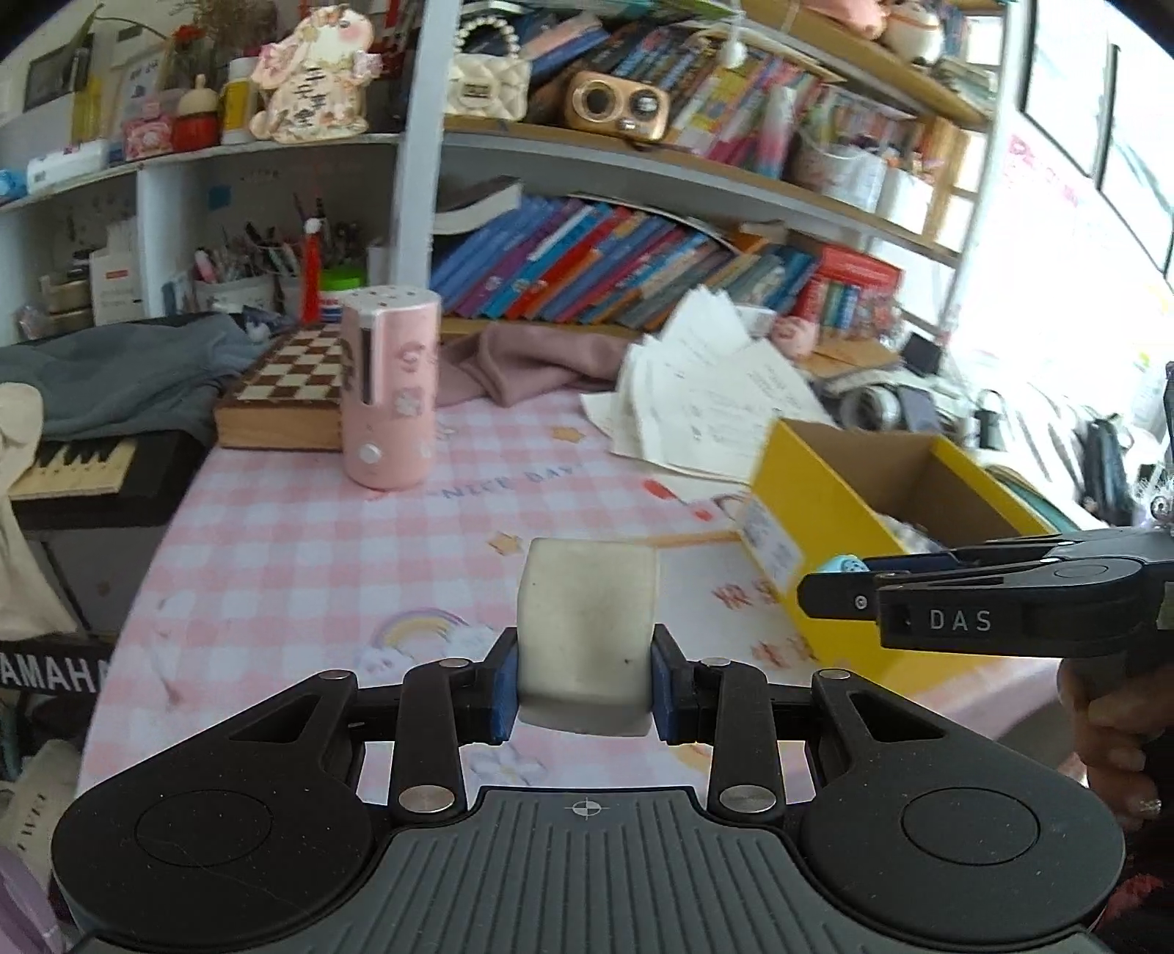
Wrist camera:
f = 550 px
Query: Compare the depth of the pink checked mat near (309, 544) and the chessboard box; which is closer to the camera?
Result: the pink checked mat
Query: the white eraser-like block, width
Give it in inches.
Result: 1.3 in
